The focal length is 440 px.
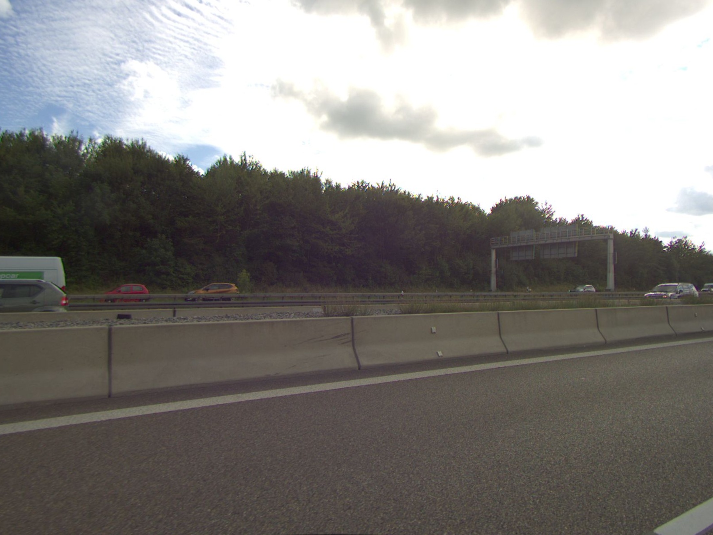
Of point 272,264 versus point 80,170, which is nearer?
point 80,170

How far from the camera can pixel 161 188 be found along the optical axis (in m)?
47.1

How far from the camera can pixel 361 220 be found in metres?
59.9

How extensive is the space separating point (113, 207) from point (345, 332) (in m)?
42.6

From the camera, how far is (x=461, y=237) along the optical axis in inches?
3013

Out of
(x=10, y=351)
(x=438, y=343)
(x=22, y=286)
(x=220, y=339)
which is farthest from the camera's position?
(x=22, y=286)

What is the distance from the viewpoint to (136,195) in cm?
4614

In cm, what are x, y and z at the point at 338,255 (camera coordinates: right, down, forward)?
(-270, -170, 6539)

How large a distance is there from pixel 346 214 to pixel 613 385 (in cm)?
4775

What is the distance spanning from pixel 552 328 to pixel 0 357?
9835 millimetres

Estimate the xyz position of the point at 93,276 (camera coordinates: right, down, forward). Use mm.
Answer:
(-9787, 315, 15883)

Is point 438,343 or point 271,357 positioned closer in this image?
point 271,357

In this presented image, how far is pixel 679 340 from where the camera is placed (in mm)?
10833

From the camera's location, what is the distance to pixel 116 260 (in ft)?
151

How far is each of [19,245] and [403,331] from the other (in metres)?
45.5

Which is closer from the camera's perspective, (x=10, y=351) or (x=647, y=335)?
(x=10, y=351)

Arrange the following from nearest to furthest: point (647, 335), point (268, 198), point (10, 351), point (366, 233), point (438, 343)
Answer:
point (10, 351), point (438, 343), point (647, 335), point (268, 198), point (366, 233)

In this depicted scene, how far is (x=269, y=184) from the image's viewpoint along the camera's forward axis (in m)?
54.7

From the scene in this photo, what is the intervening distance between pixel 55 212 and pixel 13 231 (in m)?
8.52

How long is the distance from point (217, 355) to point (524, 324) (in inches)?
258

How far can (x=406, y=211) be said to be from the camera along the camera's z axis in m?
61.7

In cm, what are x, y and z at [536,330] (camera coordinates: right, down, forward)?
(389, 132, 968)

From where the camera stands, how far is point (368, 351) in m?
7.14
